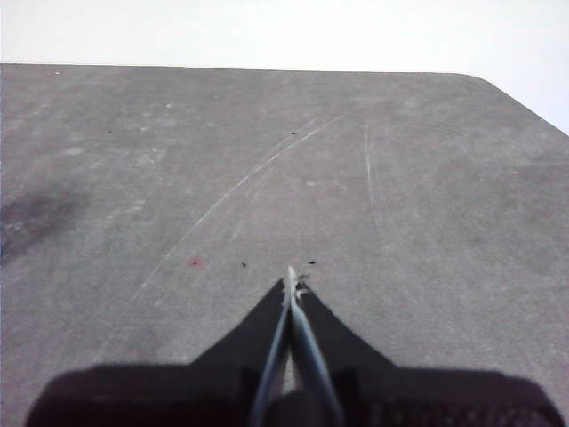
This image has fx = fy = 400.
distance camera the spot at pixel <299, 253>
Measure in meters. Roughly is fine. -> 0.32 meters
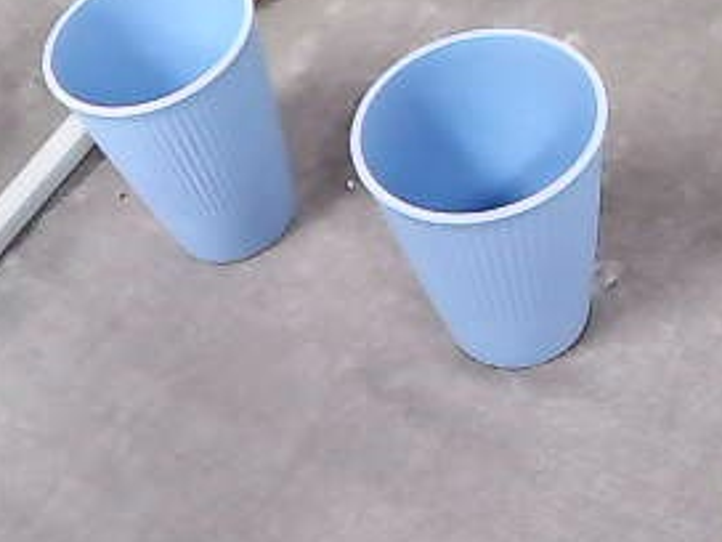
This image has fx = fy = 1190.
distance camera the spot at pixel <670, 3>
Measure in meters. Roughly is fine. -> 0.55 meters
